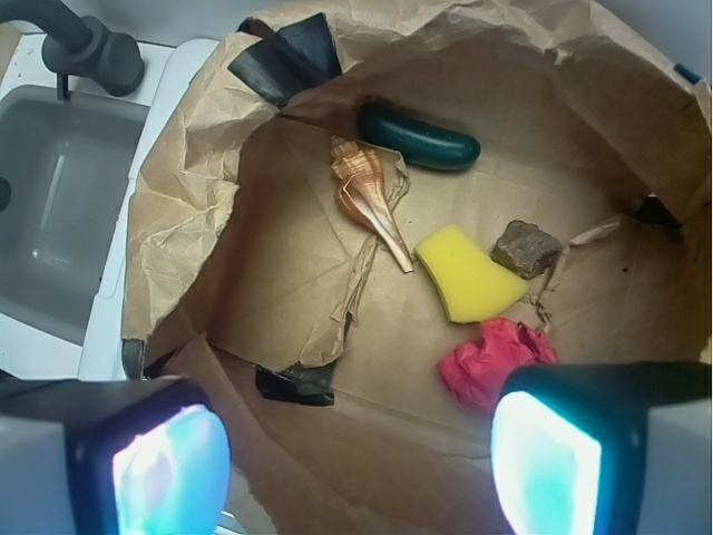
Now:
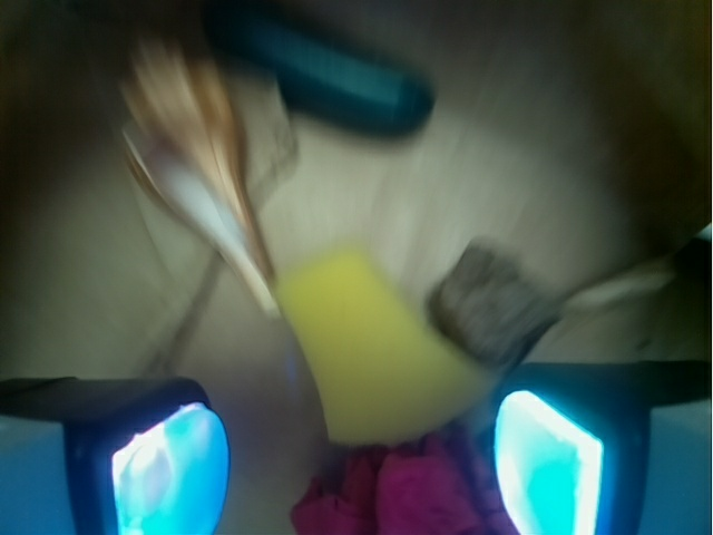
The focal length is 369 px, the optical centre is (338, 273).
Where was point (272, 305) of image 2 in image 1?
[407, 264]
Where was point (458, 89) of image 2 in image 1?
[492, 139]
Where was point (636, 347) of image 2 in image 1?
[621, 270]
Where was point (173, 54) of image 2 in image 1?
[351, 143]
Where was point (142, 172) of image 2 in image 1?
[344, 201]
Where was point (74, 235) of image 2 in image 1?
[294, 240]
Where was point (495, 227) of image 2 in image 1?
[523, 210]
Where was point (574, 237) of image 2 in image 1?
[571, 210]
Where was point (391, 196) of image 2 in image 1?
[462, 200]
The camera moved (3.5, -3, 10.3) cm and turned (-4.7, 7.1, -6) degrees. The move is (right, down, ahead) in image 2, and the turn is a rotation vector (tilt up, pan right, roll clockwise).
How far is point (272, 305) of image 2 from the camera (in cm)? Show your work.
Match in image 1: (407, 264)
Lens distortion: small
Without the rotation = (407, 264) rotated by (4.7, -7.1, 6) degrees = (363, 239)
Disparity in x = 363 - 272 = 91 px
Pixels from centre = 363 - 338 = 25 px
Depth = (focal length · move right - pixels from centre · move ahead) / disparity = (369 · 3.5 - 25 · 10.3) / 91 = (1291.5 - 257.5) / 91 = 1034 / 91 = 11.4 cm
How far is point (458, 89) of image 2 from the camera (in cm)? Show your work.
Match in image 1: (492, 139)
Lens distortion: small
Without the rotation = (492, 139) rotated by (4.7, -7.1, 6) degrees = (459, 125)
Disparity in y = 125 - 89 = 36 px
Pixels from centre = 125 - 273 = -148 px
Depth = (focal length · move down - pixels from centre · move ahead) / disparity = (369 · (-3) - (-148) · 10.3) / 36 = (-1107 - (-1524.4)) / 36 = 417.4 / 36 = 11.6 cm
